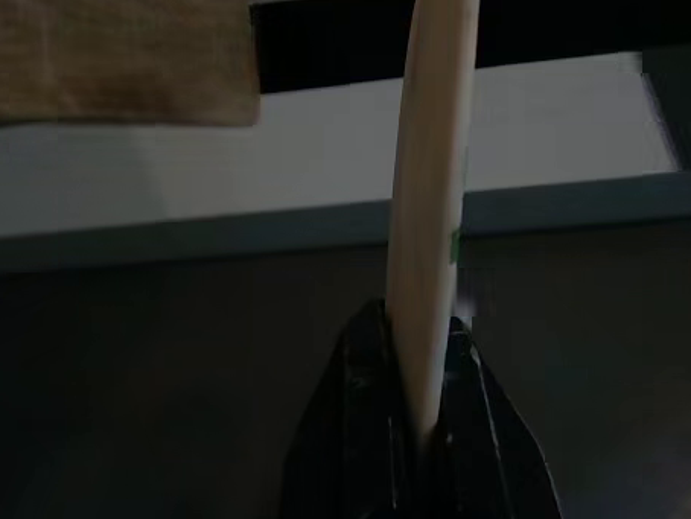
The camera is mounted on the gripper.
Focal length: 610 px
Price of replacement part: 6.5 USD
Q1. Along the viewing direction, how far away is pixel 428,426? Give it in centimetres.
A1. 7.5 centimetres

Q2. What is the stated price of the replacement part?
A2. The stated price of the replacement part is 6.5 USD.

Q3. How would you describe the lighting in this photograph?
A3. Very dim

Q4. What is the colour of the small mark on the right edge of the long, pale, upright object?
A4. Green

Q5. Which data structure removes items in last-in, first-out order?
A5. A stack

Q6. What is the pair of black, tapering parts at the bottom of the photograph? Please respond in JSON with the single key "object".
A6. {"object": "gripper fingers"}

